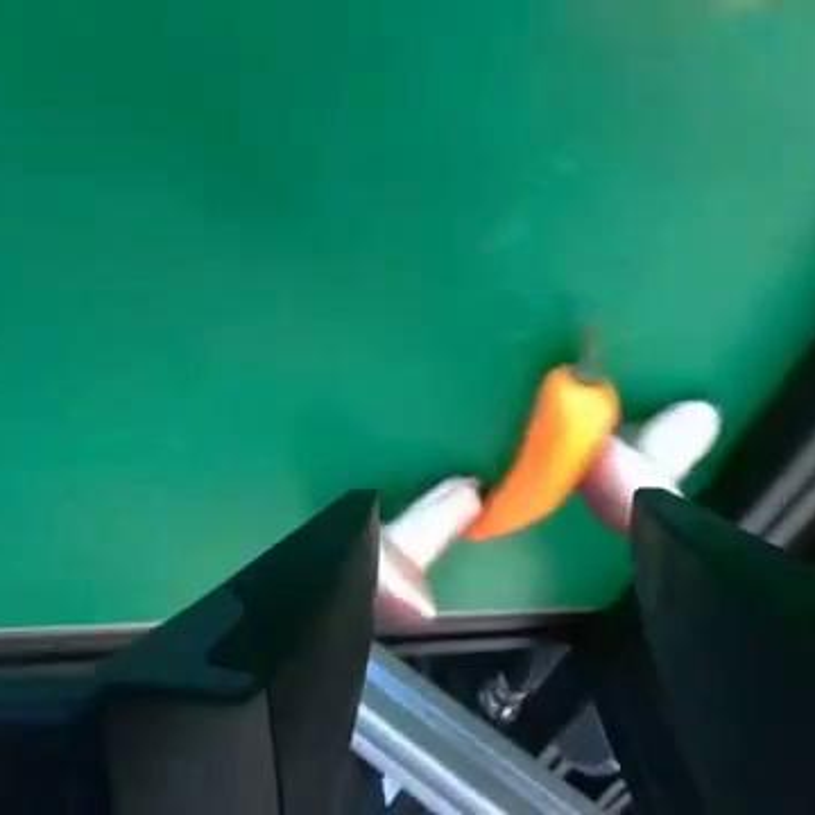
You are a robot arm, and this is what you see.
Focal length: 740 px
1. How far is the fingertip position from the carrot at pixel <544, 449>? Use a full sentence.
The distance separating the carrot at pixel <544, 449> from the fingertips is 4.6 cm.
